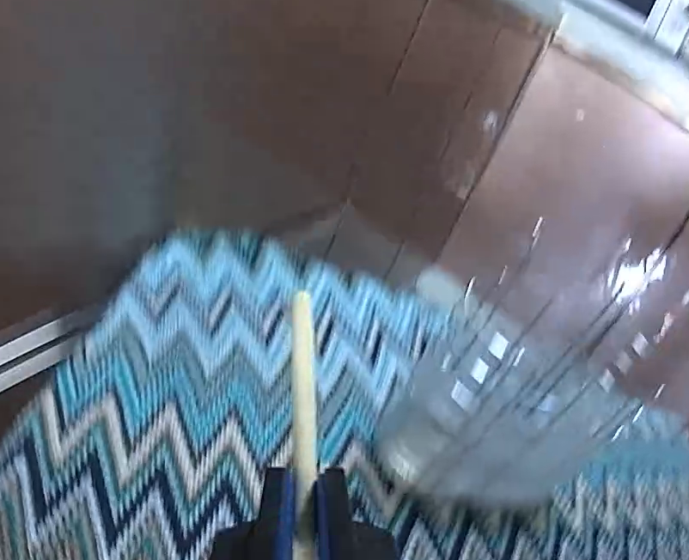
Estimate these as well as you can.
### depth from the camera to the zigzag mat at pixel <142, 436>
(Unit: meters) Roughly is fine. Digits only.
0.28

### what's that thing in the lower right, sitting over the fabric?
It's a blurry, clear or translucent object with bright reflections on it, but I can't tell exactly what it is.

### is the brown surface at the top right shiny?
Yes, it's glossy and reflecting bright light.

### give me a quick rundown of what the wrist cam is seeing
The gripper is at the bottom of the frame with a pale, thin stick between its dark fingers. Below it is a zigzag-patterned fabric in blue, teal, white and dark tones, with a blurry see-through object on the right. Behind that is a shiny brown surface with dark lines across it.

